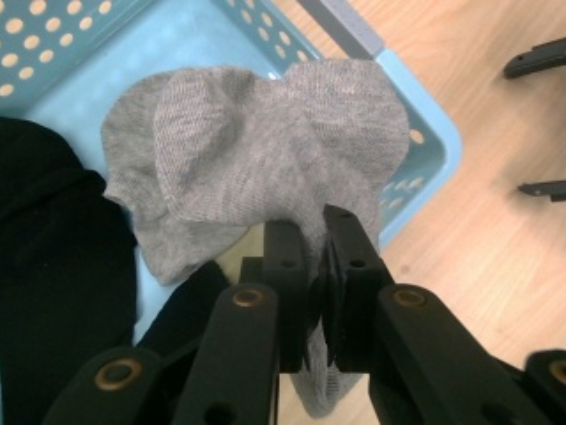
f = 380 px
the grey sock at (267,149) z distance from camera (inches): 4.2
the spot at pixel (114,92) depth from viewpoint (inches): 9.5
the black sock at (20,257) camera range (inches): 8.5
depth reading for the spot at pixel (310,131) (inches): 4.5
